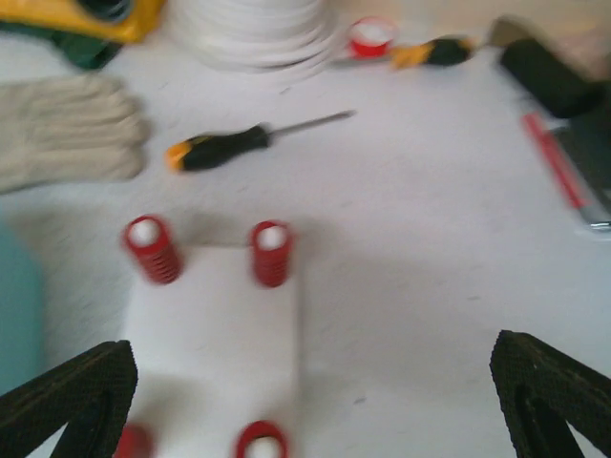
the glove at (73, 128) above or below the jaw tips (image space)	above
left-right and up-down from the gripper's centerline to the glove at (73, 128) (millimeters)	left by 212; up by 3
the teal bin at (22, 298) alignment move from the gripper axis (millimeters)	left by 188; down by 78
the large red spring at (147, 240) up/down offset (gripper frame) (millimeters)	down by 42
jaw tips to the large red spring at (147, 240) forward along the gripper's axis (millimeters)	135
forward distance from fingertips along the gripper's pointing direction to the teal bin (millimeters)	120
